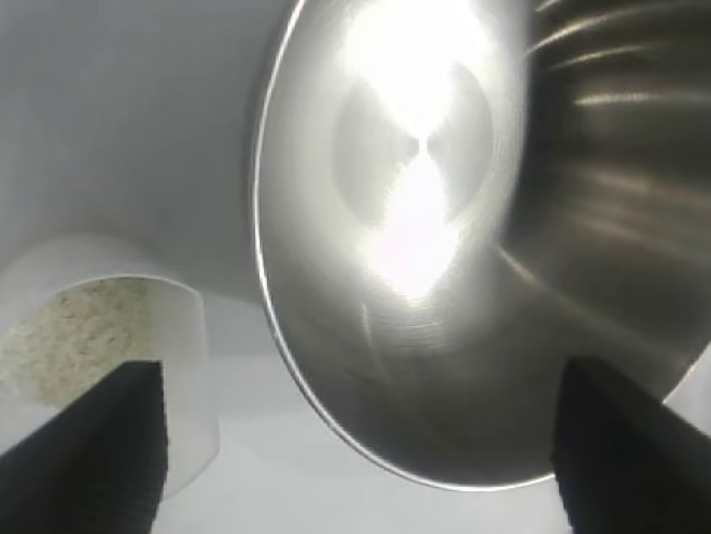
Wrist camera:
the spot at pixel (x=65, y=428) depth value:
0.097 m.
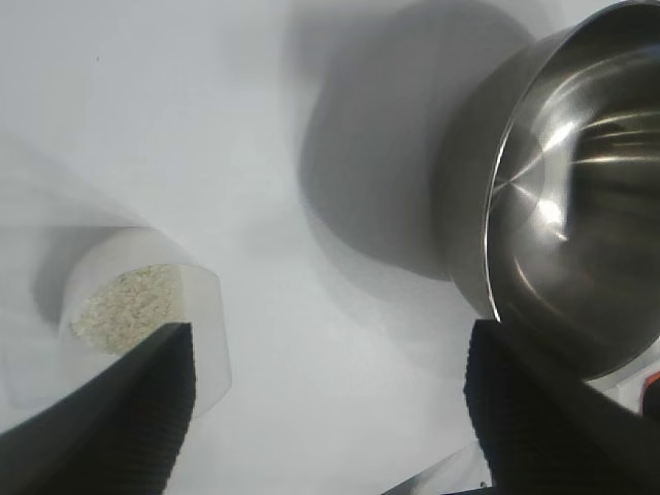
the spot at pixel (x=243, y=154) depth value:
0.295 m.
